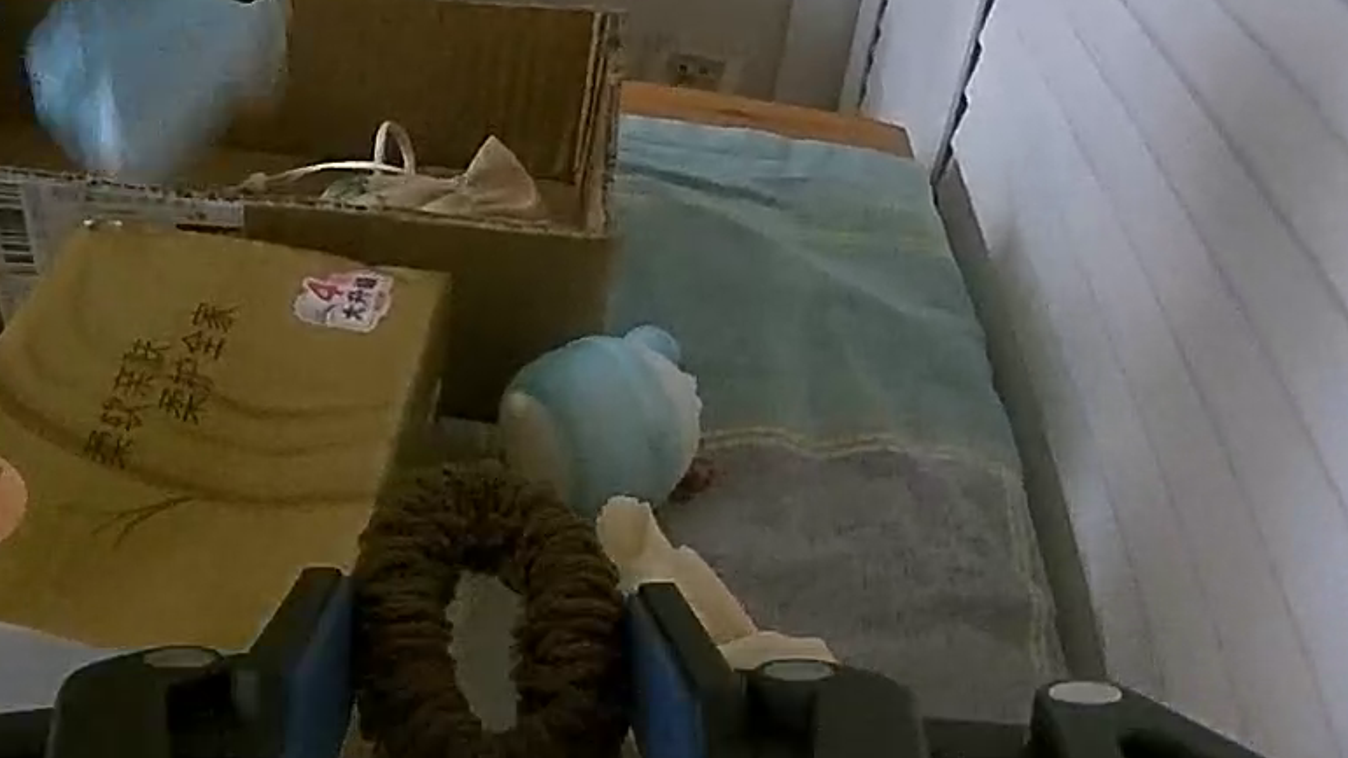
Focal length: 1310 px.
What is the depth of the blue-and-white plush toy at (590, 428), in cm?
31.4
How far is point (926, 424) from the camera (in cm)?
36.3
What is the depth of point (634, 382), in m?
0.309
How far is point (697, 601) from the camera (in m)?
0.250
